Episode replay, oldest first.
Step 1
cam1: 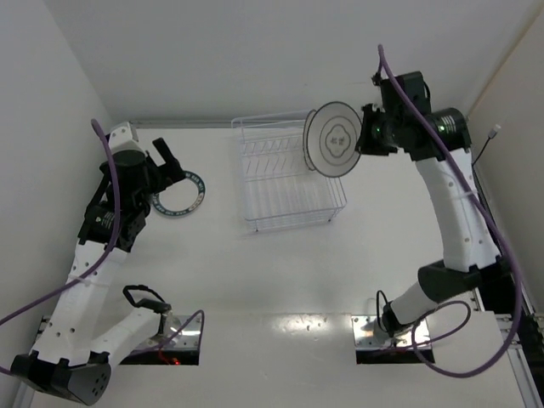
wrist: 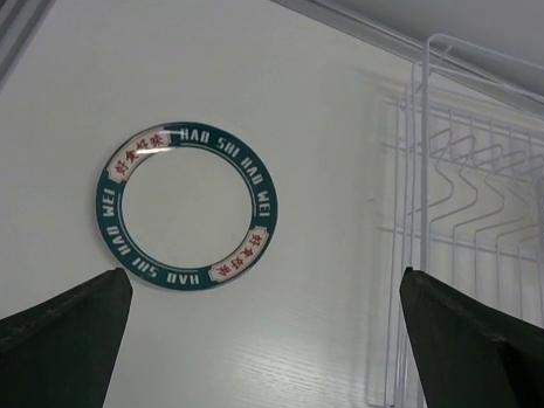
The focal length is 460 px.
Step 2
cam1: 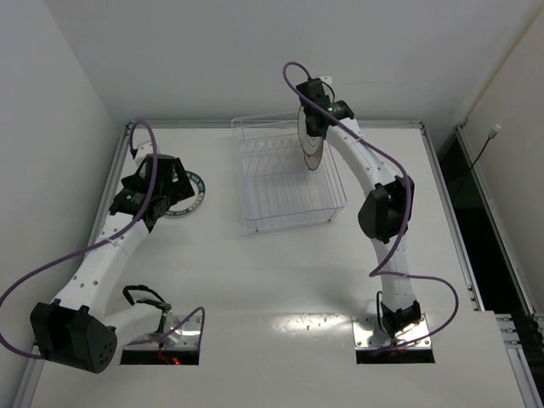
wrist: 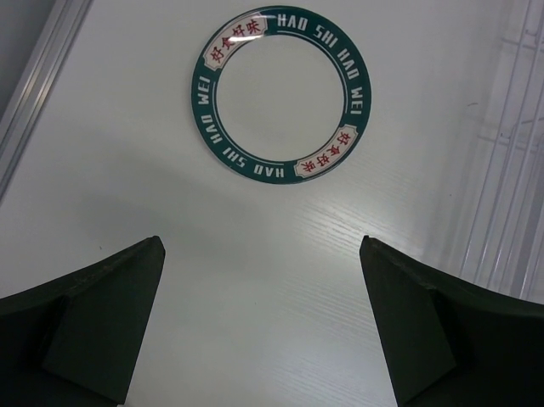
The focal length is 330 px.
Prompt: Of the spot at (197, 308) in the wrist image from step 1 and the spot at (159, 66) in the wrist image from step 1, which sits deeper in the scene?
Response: the spot at (159, 66) in the wrist image from step 1

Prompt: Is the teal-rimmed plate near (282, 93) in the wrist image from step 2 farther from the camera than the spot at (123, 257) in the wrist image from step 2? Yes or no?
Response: yes

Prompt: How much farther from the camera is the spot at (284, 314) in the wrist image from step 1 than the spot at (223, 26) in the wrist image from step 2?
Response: 12.5 cm

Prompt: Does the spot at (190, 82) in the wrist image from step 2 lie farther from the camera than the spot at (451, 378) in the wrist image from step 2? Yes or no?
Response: yes

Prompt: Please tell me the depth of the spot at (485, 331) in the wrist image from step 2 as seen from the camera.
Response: 6.4 cm

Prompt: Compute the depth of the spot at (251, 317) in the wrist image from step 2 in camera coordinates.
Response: 34.5 cm

